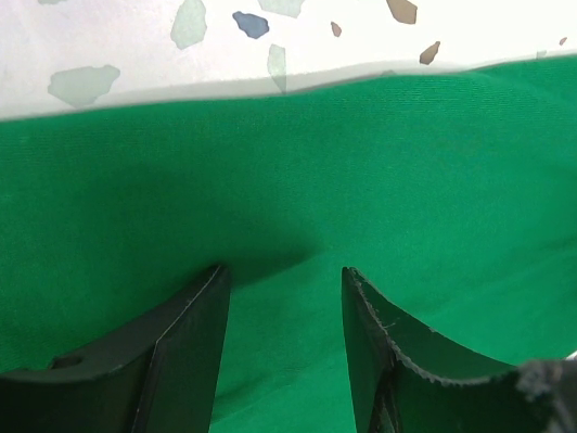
Q1. Work out how far point (249, 264) is from the camera's viewpoint. In millimetres, please.
A1. About 153 millimeters.

Q2. What is the direct line distance between point (249, 264) and point (11, 71) (millimetres)?
A2. About 90 millimeters.

Q3. Camera-wise, point (281, 66) or point (385, 243), which is closer?
A3. Point (281, 66).

